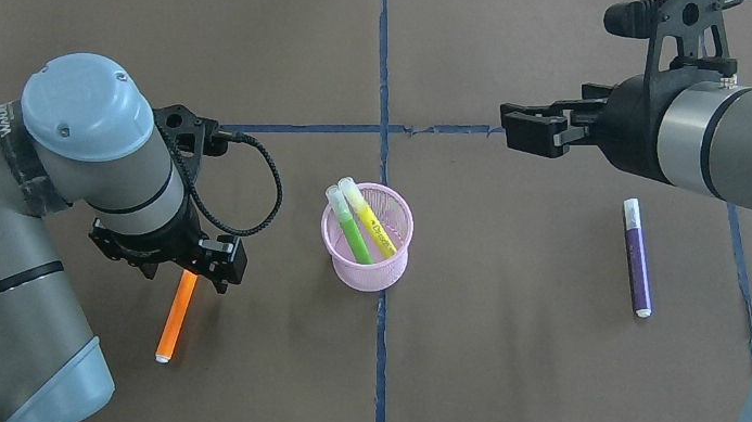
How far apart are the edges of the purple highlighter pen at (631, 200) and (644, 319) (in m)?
0.14
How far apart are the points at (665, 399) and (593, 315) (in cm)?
11.2
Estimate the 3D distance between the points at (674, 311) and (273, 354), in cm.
43.4
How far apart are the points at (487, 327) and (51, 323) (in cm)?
44.5
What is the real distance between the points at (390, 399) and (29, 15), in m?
0.65
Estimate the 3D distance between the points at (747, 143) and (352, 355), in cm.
47.2
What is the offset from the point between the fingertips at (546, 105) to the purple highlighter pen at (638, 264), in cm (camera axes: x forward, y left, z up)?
15.2, -13.0, -15.1
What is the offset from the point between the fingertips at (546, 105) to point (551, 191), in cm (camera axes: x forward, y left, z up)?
19.0, -4.3, -7.0
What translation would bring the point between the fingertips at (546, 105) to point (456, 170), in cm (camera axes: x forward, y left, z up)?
20.6, 6.6, -4.5
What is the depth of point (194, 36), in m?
0.94
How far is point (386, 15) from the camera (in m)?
0.95
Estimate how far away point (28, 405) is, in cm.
51.2
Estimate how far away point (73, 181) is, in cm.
53.2
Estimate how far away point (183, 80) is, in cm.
92.3
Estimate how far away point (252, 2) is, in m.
0.96
